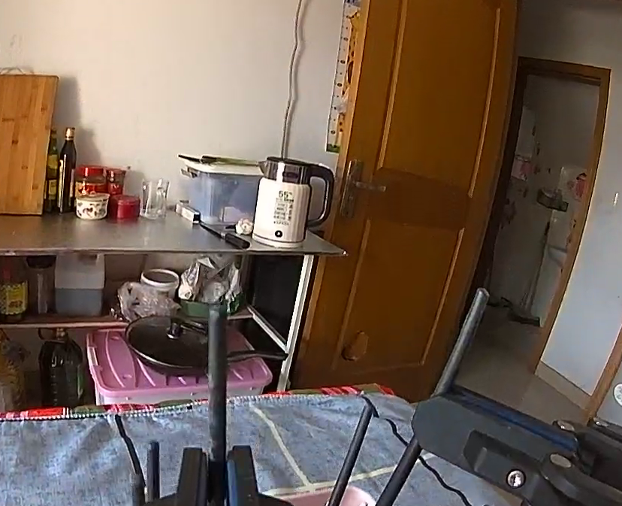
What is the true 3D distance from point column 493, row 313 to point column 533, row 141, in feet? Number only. 4.7
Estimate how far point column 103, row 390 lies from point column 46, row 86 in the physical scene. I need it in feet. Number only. 3.0
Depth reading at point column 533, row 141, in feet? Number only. 11.2
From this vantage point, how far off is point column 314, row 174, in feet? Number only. 4.2
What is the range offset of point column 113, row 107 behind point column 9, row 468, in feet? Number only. 3.3
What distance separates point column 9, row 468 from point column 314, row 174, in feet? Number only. 3.5
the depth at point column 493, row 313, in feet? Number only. 11.6
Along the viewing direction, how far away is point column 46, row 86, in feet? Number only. 3.8
